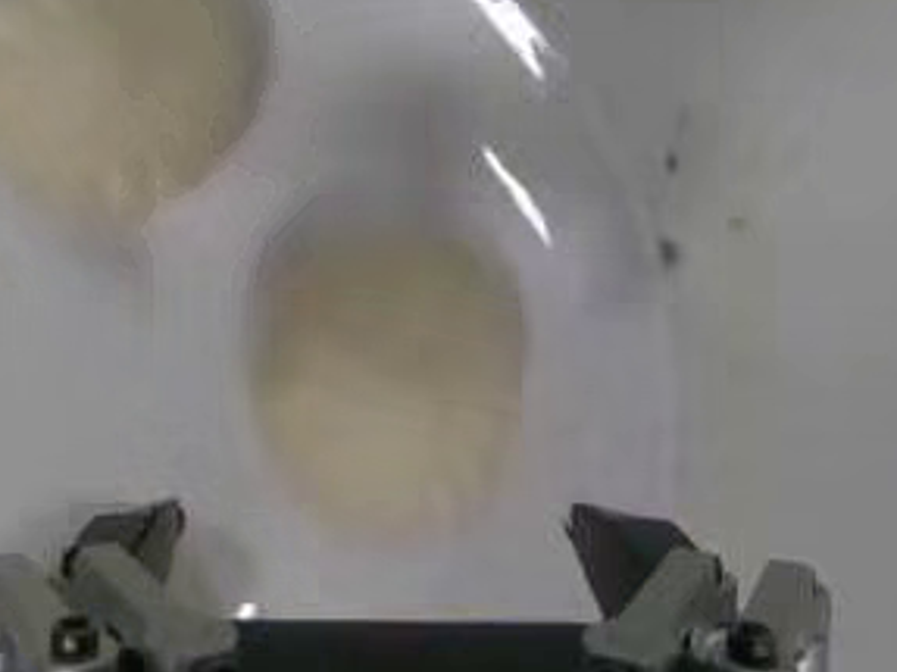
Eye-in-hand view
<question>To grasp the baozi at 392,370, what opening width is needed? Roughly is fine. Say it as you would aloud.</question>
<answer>Eight centimetres.</answer>
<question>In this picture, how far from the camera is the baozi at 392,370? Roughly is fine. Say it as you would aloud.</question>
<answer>Thirty-one centimetres.</answer>
